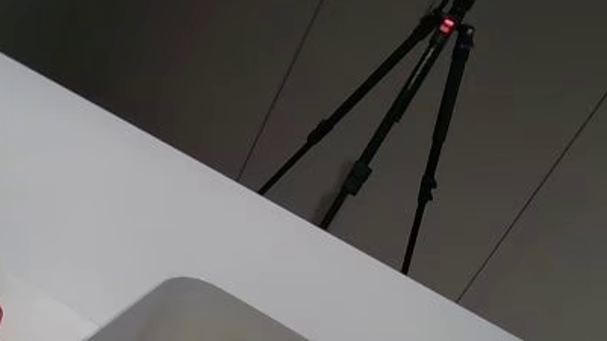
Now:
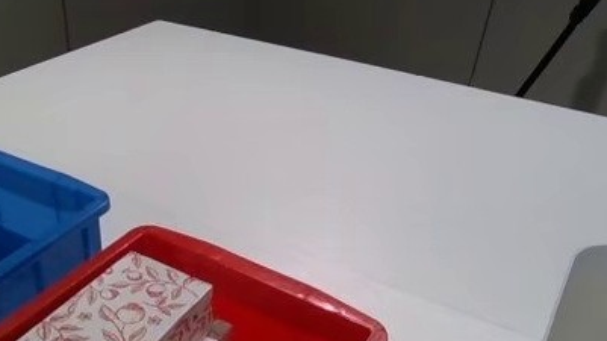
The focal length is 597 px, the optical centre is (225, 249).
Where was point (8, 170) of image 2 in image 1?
out of view
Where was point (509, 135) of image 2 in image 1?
[211, 207]
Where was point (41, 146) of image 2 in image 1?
out of view
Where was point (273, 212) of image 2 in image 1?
out of view
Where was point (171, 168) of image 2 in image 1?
out of view
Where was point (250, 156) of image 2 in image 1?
out of view
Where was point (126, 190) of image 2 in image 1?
out of view
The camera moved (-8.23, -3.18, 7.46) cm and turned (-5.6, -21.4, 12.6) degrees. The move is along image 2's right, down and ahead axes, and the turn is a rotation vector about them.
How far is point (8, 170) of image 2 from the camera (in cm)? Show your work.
Same point in image 1: out of view, so can't triangulate
Estimated depth ≈ 49.6 cm
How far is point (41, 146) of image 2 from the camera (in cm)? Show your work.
Same point in image 1: out of view, so can't triangulate
Estimated depth ≈ 71.0 cm
